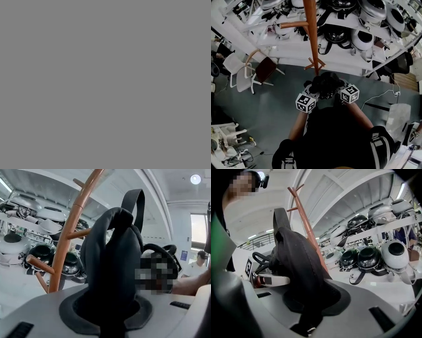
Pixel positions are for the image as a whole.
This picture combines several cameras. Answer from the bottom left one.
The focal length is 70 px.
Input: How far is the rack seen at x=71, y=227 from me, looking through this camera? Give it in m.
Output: Around 0.175 meters.
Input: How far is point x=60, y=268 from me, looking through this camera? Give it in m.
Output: Around 0.185 meters.
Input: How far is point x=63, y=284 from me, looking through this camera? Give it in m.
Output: Around 0.572 meters.
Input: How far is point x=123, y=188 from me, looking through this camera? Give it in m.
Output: Around 1.237 meters.
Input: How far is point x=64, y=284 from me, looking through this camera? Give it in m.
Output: Around 0.581 meters.
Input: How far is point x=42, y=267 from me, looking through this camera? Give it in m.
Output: Around 0.142 meters.
